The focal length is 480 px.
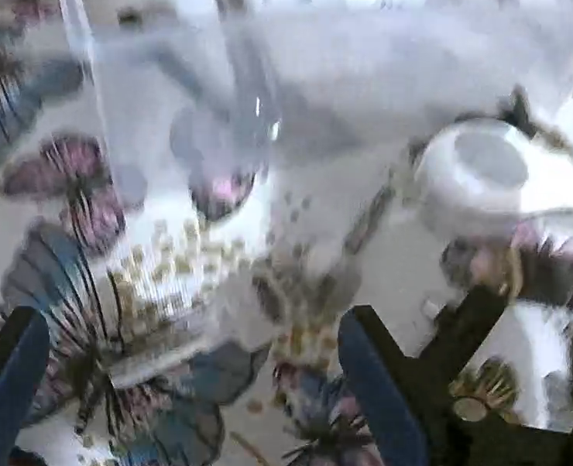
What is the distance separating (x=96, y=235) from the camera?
0.149m

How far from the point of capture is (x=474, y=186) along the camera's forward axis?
158 millimetres

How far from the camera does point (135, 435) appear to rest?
0.122m

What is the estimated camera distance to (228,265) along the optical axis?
0.506 ft

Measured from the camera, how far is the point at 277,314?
151mm

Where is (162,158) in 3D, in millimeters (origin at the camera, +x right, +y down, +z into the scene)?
(-39, -24, 146)

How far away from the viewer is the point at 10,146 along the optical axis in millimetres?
158

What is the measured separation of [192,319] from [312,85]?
82 millimetres

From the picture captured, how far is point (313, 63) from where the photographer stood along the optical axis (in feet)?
0.445

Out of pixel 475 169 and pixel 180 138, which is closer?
pixel 180 138

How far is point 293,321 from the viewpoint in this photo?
0.151 m

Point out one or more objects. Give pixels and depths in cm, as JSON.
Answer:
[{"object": "box", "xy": [272, 15], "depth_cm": 11.2}]

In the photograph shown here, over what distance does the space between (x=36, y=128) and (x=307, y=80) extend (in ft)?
0.352

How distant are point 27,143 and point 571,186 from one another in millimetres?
224

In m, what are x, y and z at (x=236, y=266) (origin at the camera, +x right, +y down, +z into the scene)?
(-0.016, 0.011, 0.155)

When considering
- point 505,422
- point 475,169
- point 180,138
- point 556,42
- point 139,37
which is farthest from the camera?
point 556,42

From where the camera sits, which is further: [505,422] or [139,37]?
[139,37]

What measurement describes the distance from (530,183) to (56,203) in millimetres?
174
